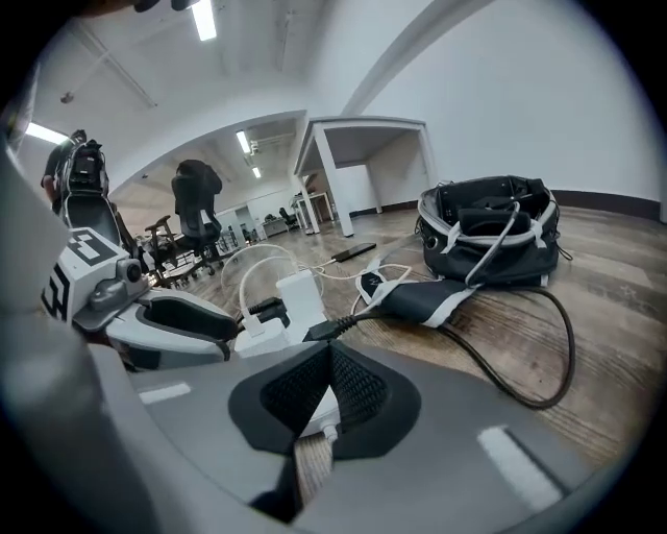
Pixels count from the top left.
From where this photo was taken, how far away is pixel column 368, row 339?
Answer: roughly 0.193 m
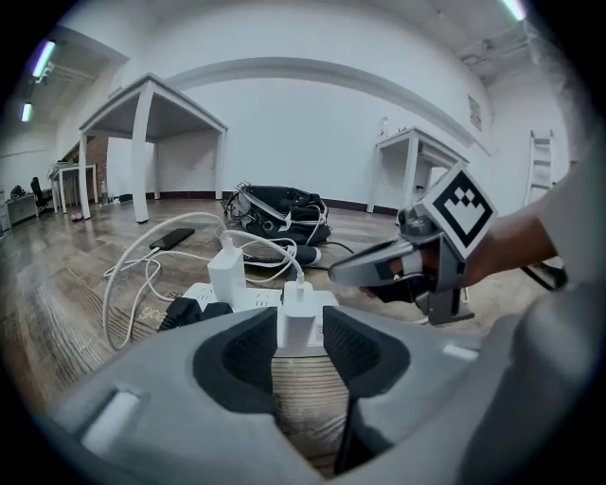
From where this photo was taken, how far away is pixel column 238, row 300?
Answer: roughly 0.167 m
